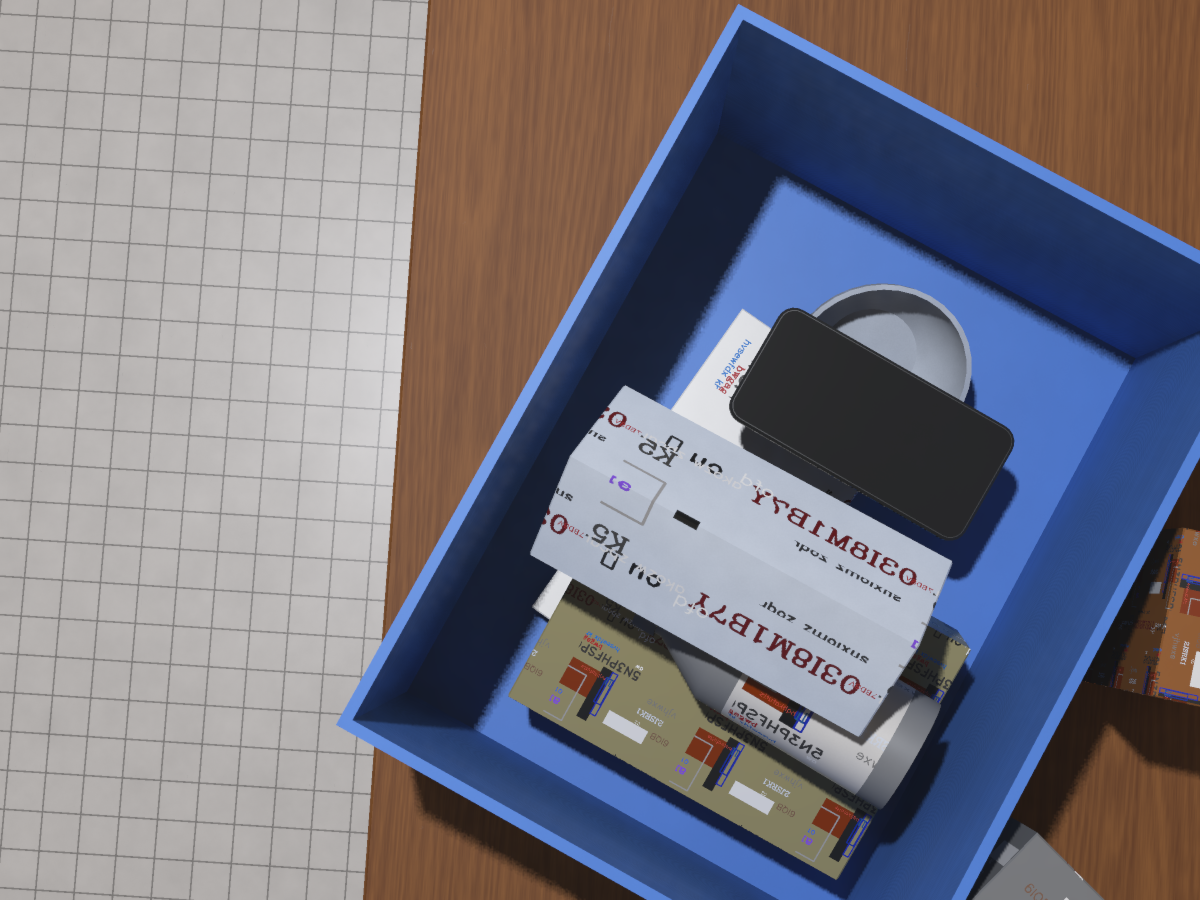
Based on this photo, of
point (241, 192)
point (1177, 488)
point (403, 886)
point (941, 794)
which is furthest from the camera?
point (241, 192)

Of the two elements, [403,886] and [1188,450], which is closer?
[1188,450]

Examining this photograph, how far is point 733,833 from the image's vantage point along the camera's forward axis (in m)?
1.039

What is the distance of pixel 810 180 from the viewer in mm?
1062

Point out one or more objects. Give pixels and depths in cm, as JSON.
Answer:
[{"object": "phone", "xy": [871, 424], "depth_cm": 96.7}]

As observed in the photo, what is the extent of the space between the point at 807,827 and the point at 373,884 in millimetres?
266

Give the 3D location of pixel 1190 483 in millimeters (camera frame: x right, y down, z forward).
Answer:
(357, 20, 1055)

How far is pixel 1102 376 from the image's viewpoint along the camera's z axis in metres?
1.057

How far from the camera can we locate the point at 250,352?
1866 mm

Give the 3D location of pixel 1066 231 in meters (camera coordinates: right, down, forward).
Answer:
(0.241, -0.113, 0.901)

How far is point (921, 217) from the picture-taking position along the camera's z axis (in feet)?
3.325

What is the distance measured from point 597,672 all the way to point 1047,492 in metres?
0.301

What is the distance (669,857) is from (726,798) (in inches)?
1.77

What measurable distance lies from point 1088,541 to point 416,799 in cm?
41.9

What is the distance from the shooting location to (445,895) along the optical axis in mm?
1041

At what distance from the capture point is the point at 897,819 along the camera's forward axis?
1018mm

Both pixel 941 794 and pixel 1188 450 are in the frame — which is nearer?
pixel 1188 450

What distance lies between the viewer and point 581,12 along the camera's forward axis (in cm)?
108.0
